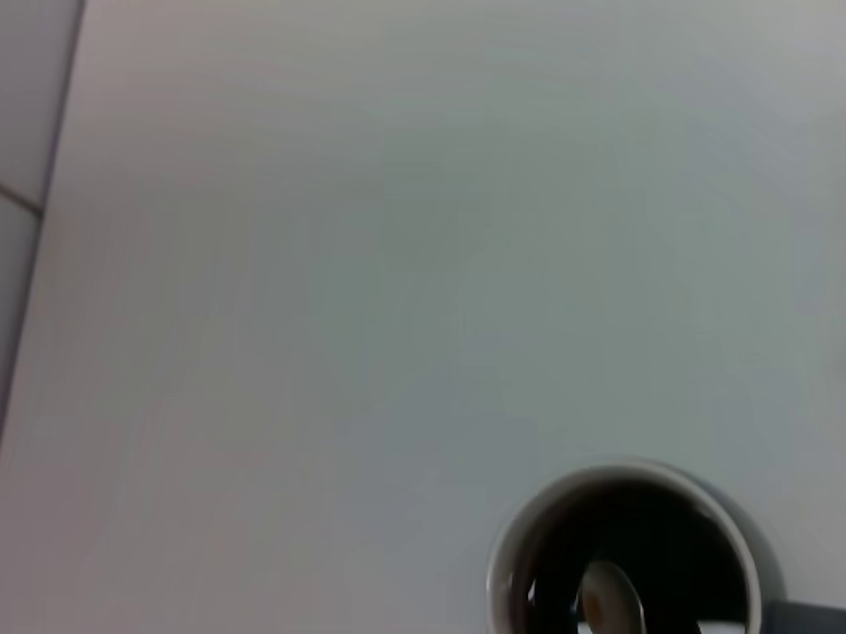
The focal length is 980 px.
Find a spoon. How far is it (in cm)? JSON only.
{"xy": [612, 609], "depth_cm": 35.5}
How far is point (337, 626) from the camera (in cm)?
39.0
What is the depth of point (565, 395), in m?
0.395
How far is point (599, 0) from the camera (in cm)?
45.8
